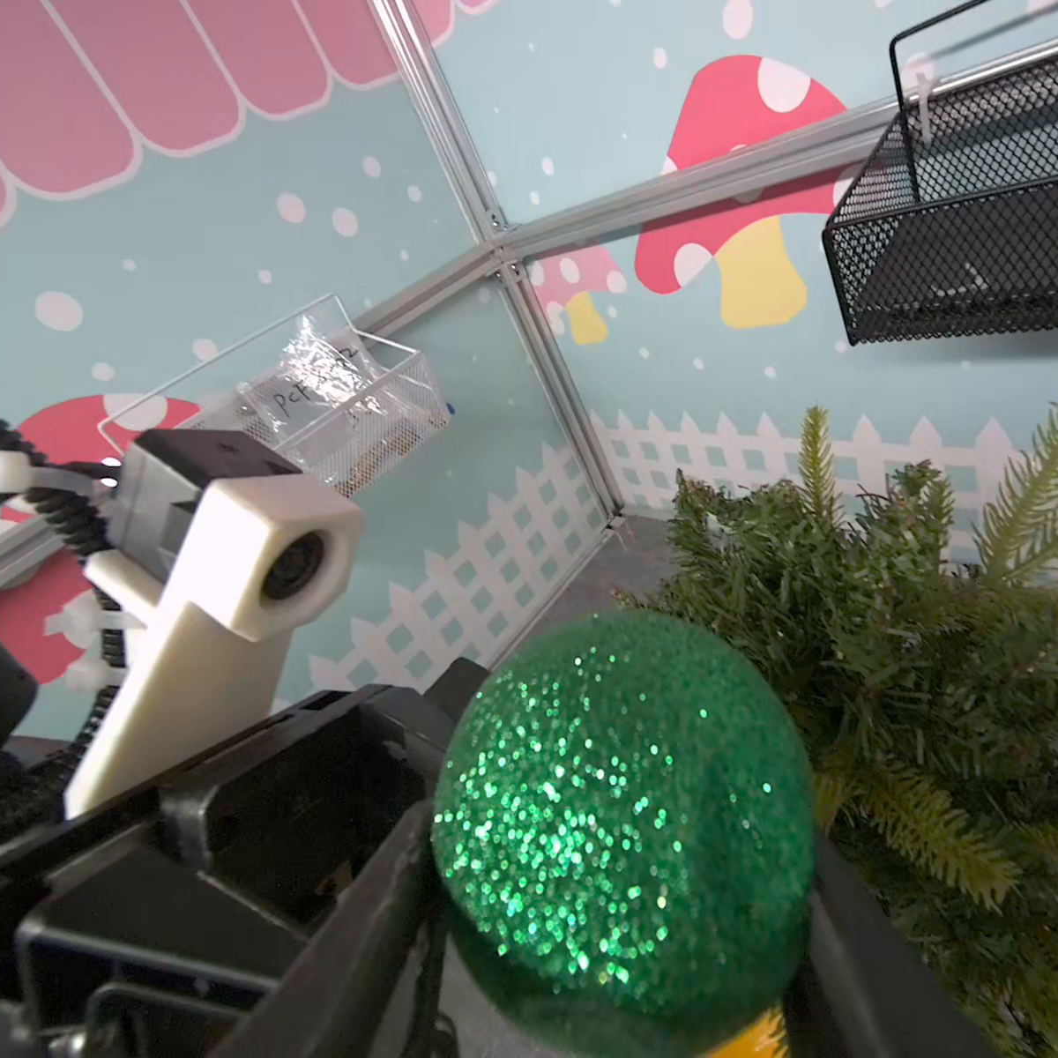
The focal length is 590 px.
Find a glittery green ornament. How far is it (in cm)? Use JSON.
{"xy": [624, 831], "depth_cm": 7.0}
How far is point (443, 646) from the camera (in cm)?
85.0
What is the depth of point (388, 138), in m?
0.72
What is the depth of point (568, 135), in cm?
67.2
